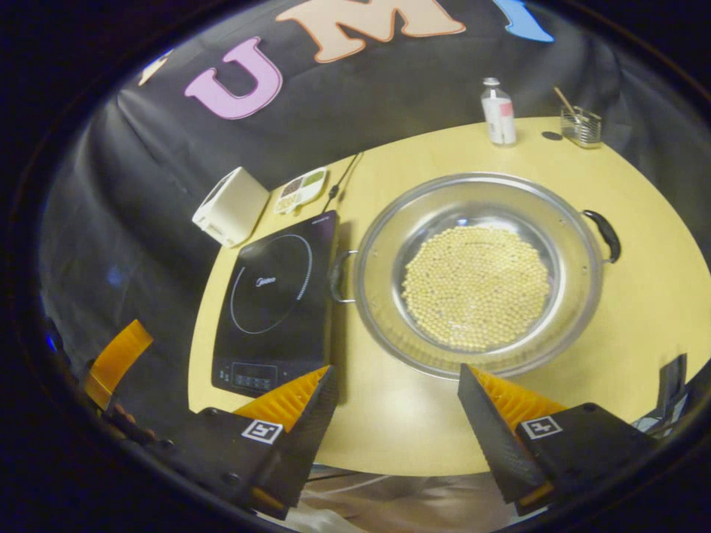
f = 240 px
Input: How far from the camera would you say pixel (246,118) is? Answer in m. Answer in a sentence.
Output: The distance from the camera to pixel (246,118) is 0.479 m.
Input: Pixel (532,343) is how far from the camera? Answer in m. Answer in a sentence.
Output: Along the camera's viewing axis, pixel (532,343) is 0.184 m out.
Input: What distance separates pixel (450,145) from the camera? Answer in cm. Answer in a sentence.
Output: The estimated depth of pixel (450,145) from the camera is 47.2 cm.
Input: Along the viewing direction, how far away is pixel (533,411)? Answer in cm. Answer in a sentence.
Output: From where the picture was taken, pixel (533,411) is about 6.3 cm away.
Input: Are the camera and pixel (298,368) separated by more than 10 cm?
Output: Yes
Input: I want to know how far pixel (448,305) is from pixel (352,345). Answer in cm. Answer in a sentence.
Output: The Euclidean distance from pixel (448,305) to pixel (352,345) measures 14.7 cm.
